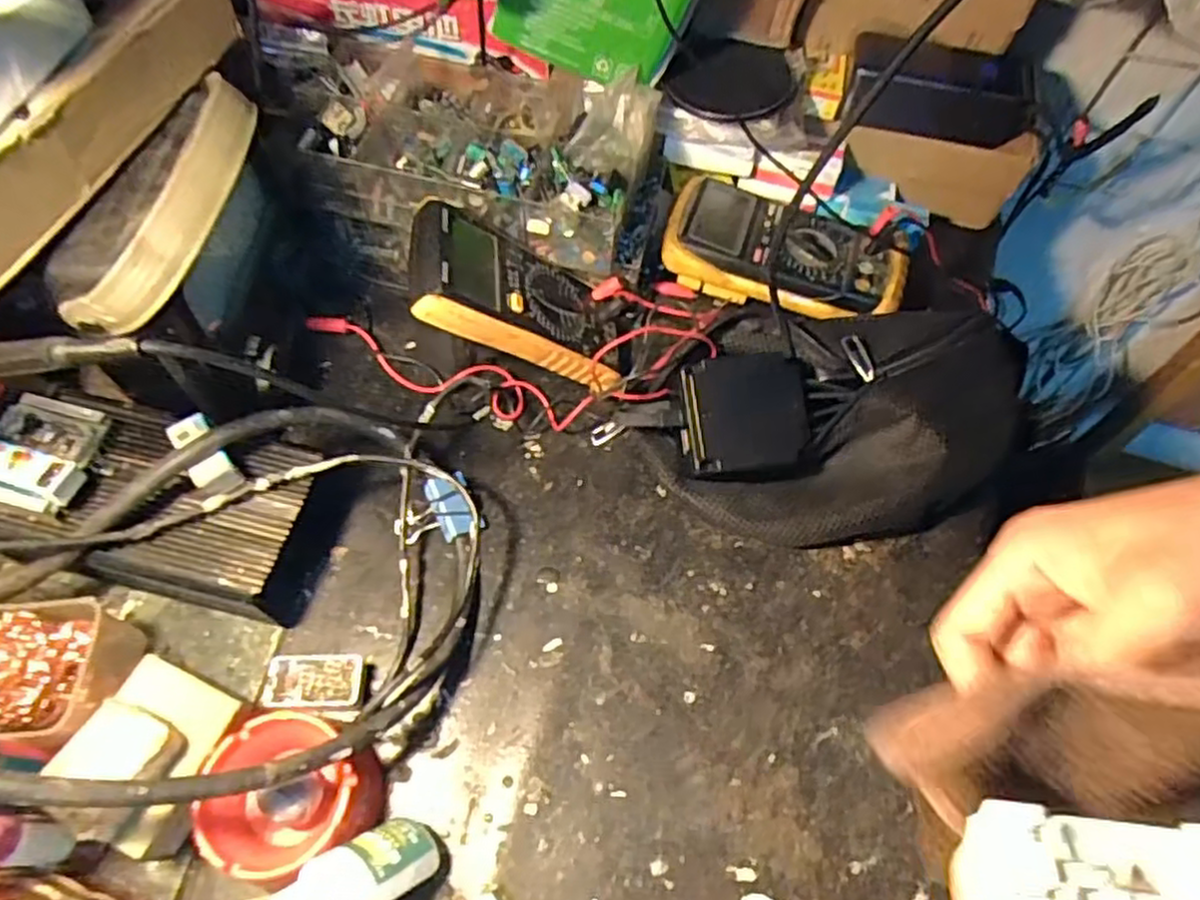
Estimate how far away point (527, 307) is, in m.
0.483
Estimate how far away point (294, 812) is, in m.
0.372
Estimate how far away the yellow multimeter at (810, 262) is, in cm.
57.7
